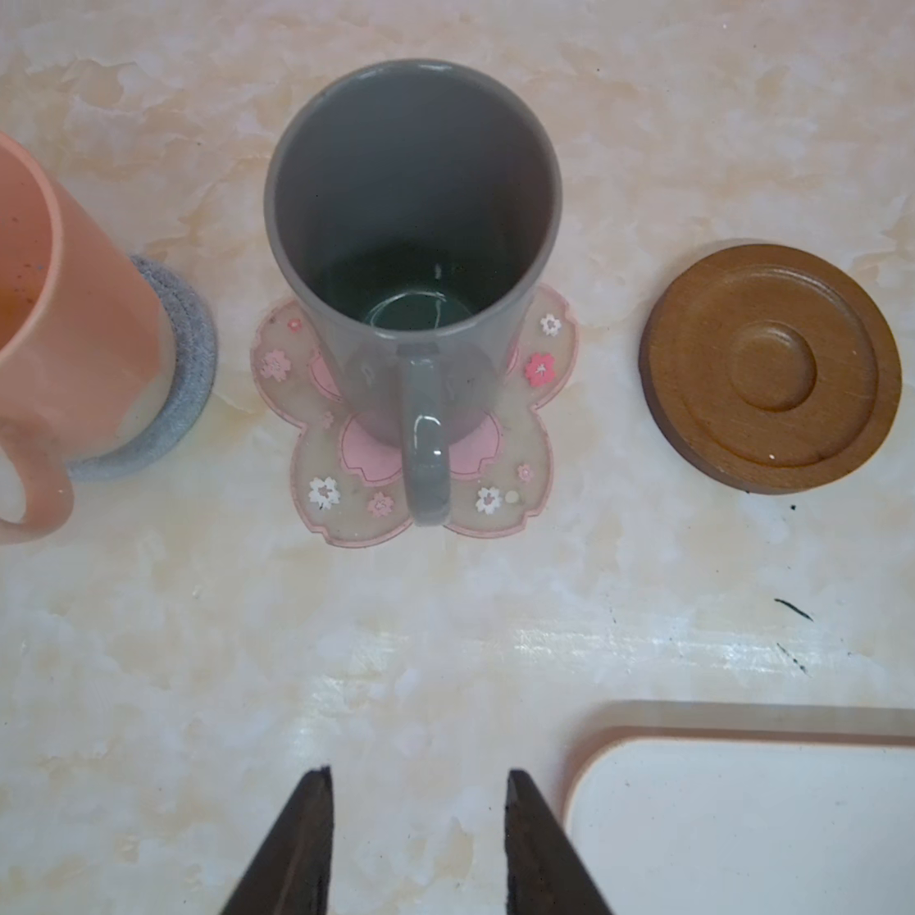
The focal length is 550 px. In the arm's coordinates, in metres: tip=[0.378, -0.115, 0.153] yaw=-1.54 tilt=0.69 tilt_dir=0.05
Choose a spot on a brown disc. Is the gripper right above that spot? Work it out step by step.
Brown disc: at (769, 353)
Spot straight below the gripper: (423, 688)
Error right in the image: about 0.159 m
Error up in the image: about 0.137 m
Image right, in the arm's axes = (cos(yaw), sin(yaw)) = (cos(-1.54), sin(-1.54)) = (0.031, -1.000)
Image up, in the arm's axes = (-sin(yaw), cos(yaw)) = (1.000, 0.031)
Move = error right * image right + error up * image up = 0.159 * (0.031, -1.000) + 0.137 * (1.000, 0.031) = (0.142, -0.155) m
New position = tip + move = (0.378, -0.115) + (0.142, -0.155) = (0.520, -0.270) m
Length of the move = sqrt(0.142^2 + (-0.155)^2) = 0.210 m
Lined up (within 0.02 m)? 0.210 >= 0.02, so no
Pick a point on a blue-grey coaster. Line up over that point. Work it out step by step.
Blue-grey coaster: at (141, 452)
Spot straight below the gripper: (423, 688)
Error right in the image: about -0.128 m
Error up in the image: about 0.097 m
Image right, in the arm's axes = (cos(yaw), sin(yaw)) = (cos(-1.54), sin(-1.54)) = (0.031, -1.000)
Image up, in the arm's axes = (-sin(yaw), cos(yaw)) = (1.000, 0.031)
Move = error right * image right + error up * image up = -0.128 * (0.031, -1.000) + 0.097 * (1.000, 0.031) = (0.093, 0.131) m
New position = tip + move = (0.378, -0.115) + (0.093, 0.131) = (0.471, 0.016) m
Length of the move = sqrt(0.093^2 + 0.131^2) = 0.161 m
Lined up to begin with (within 0.02 m)? 0.161 >= 0.02, so no
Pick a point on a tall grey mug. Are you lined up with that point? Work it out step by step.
Tall grey mug: at (398, 125)
Spot straight below the gripper: (423, 688)
Error right in the image: about -0.006 m
Error up in the image: about 0.166 m
Image right, in the arm's axes = (cos(yaw), sin(yaw)) = (cos(-1.54), sin(-1.54)) = (0.031, -1.000)
Image up, in the arm's axes = (-sin(yaw), cos(yaw)) = (1.000, 0.031)
Move = error right * image right + error up * image up = -0.006 * (0.031, -1.000) + 0.166 * (1.000, 0.031) = (0.166, 0.011) m
New position = tip + move = (0.378, -0.115) + (0.166, 0.011) = (0.544, -0.104) m
Length of the move = sqrt(0.166^2 + 0.011^2) = 0.166 m
Lined up (within 0.02 m)? 0.166 >= 0.02, so no
